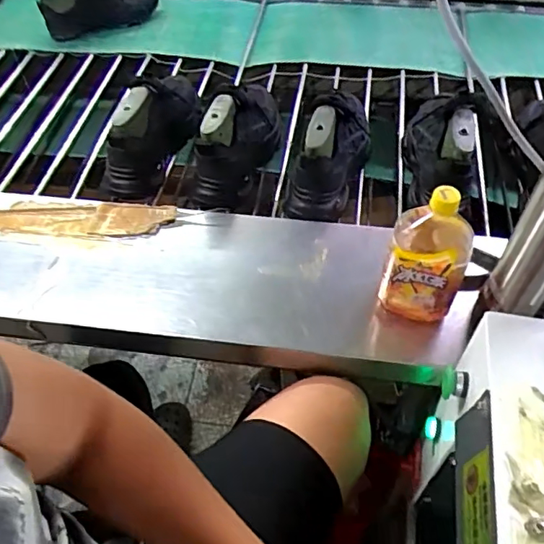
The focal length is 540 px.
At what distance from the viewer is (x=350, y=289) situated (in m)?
0.789

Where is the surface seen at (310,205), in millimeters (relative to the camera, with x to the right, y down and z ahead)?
(65, -112, 913)

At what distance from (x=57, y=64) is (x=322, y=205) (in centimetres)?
113.7

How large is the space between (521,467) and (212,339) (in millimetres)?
415

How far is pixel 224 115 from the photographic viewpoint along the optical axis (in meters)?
0.903

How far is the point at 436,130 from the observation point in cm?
96.4

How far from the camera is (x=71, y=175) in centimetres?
173.2

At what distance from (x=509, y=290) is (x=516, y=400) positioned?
0.208 metres

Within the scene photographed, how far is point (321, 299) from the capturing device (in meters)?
0.788

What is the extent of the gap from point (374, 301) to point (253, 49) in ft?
2.723

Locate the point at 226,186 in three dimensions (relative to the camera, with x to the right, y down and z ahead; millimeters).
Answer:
(-78, -146, 933)

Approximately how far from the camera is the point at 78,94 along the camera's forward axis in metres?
1.716

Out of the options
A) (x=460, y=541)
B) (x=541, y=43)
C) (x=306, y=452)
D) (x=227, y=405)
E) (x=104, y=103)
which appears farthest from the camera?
(x=104, y=103)

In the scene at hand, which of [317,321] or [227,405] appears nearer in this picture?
[317,321]

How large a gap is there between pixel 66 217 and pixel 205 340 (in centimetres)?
34.7

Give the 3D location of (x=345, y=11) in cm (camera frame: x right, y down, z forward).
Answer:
(21.1, -75.1, 156.8)

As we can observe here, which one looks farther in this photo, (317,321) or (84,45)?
(84,45)

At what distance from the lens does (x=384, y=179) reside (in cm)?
157.3

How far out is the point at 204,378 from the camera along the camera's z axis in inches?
63.01

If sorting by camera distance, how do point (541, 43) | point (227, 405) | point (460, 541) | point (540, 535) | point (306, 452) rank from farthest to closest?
1. point (227, 405)
2. point (541, 43)
3. point (306, 452)
4. point (460, 541)
5. point (540, 535)

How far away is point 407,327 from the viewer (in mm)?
754

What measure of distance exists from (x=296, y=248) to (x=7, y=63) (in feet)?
3.574

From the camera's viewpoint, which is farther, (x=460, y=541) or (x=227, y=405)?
(x=227, y=405)
